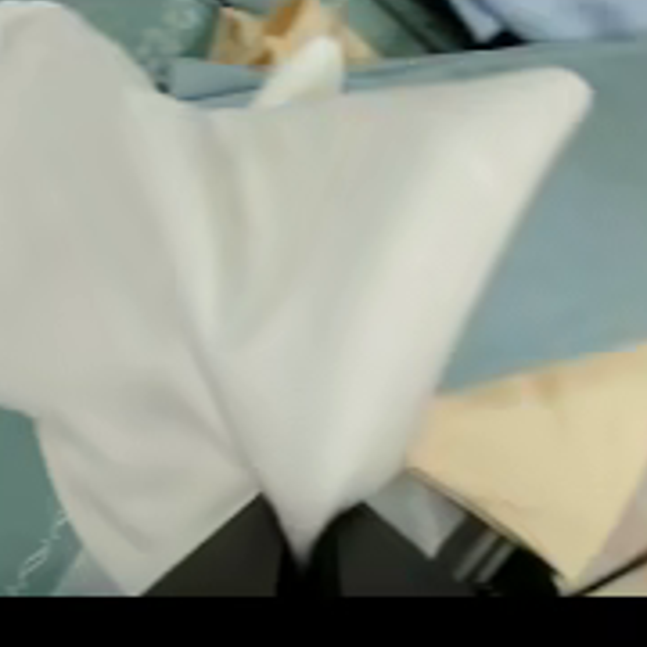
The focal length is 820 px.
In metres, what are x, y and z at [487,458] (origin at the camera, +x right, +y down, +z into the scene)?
(0.090, 0.074, 0.455)

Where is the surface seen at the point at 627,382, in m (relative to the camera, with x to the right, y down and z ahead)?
(0.169, 0.033, 0.465)

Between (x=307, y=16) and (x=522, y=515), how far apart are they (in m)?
0.301

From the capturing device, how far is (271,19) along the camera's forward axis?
455 mm

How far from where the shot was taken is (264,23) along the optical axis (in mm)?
456

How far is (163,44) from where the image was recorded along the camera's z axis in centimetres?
45.6

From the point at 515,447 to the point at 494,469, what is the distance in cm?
1.7

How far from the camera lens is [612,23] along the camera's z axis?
47.5 centimetres

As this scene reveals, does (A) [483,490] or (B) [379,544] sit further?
(A) [483,490]

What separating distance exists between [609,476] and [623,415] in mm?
36

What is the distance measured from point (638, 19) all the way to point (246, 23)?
0.725ft

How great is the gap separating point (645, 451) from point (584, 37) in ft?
0.771

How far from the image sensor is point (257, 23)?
45.4 centimetres

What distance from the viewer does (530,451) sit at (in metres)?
0.459

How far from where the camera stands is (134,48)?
0.454 metres

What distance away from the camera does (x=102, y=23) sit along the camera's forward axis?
1.475 ft

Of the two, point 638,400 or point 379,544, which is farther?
point 638,400

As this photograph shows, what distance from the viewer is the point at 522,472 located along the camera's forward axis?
1.509 ft

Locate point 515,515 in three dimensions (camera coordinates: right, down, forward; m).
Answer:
(0.108, 0.108, 0.464)

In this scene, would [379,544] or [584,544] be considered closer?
[379,544]
